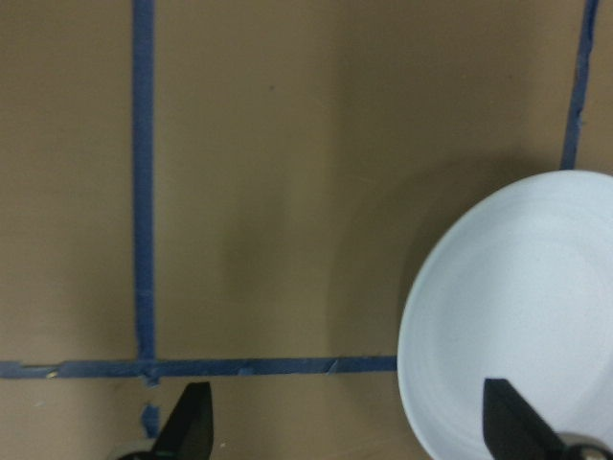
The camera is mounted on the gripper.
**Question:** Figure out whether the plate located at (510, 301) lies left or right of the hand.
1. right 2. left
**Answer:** 1

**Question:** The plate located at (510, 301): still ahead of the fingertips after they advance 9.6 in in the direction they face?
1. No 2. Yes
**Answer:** 1

